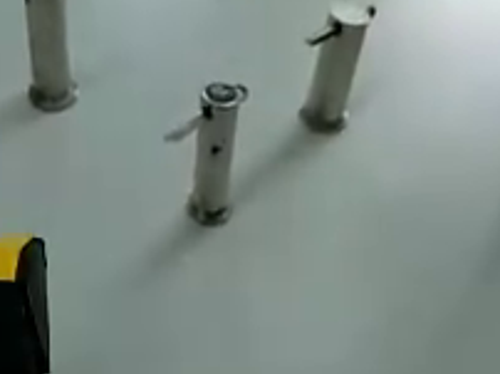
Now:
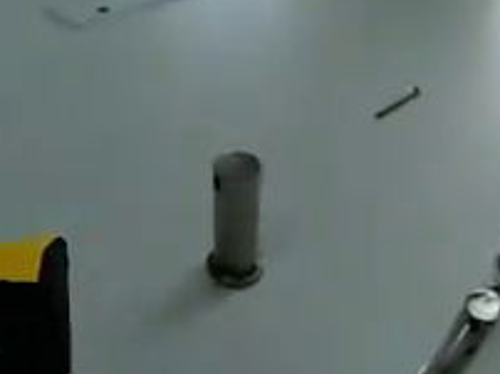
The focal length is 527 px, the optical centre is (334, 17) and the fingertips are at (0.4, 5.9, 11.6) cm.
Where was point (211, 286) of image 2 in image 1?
[29, 109]
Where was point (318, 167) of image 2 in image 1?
[151, 26]
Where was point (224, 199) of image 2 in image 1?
[34, 18]
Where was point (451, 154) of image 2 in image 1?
[282, 25]
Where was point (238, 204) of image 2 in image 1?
[47, 17]
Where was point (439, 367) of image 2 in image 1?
[202, 183]
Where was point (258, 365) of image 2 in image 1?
[52, 175]
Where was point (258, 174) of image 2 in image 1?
out of view
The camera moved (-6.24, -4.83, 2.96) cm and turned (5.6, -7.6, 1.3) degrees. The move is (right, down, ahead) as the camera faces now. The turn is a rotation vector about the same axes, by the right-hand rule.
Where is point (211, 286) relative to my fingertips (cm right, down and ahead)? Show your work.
Same point in image 1: (29, 109)
Lens distortion: too large to triangulate
Depth by eye ≈ 20.9 cm
Right of the camera ≈ -5.5 cm
Down from the camera ≈ 12.0 cm
From the fingertips = (right, down, depth) - fingertips = (-5.5, 12.0, 20.9) - (0.4, 5.9, 11.6) = (-5.9, 6.1, 9.3) cm
Would the fingertips close on that exact spot? no
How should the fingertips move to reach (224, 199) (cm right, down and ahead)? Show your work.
Same point in image 1: (34, 18)
Lens distortion: too large to triangulate
Depth by eye ≈ 19.3 cm
Right of the camera ≈ -4.3 cm
Down from the camera ≈ 7.1 cm
From the fingertips = (right, down, depth) - fingertips = (-4.3, 7.1, 19.3) - (0.4, 5.9, 11.6) = (-4.7, 1.2, 7.7) cm
Would the fingertips close on that exact spot? no
